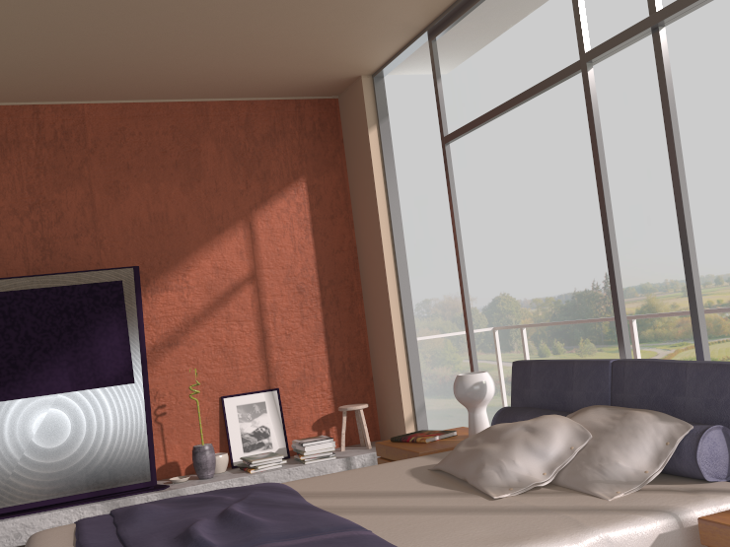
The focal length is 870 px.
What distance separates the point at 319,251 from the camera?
23.5 ft

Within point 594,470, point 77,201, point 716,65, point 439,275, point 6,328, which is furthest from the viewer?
point 439,275

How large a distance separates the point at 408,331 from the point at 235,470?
1672mm

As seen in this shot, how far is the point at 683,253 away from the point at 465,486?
1.44m

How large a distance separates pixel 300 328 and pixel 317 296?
30cm

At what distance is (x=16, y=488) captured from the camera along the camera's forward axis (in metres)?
5.80

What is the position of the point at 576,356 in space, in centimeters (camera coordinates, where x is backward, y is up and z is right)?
(-2276, -218, 556)

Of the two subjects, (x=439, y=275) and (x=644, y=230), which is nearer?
(x=644, y=230)

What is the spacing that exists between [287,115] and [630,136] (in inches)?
672

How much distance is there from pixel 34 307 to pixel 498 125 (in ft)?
62.1

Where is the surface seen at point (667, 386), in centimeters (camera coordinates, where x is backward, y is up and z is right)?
(-327, -43, 115)

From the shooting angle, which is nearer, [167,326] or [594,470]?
[594,470]

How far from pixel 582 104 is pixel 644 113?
1599 mm

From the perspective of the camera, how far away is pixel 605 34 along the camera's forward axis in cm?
2264

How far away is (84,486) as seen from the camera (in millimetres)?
5938

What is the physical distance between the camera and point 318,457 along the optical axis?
648cm

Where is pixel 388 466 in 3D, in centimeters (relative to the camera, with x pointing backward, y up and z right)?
(-403, -90, 11)

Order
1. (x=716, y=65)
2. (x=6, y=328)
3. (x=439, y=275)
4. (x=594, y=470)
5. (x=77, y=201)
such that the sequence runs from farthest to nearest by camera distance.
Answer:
(x=439, y=275), (x=716, y=65), (x=77, y=201), (x=6, y=328), (x=594, y=470)

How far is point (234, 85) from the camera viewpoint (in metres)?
6.70

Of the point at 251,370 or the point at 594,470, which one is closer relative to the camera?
the point at 594,470

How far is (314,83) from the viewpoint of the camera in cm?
689

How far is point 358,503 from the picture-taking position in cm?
329

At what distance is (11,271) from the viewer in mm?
6369
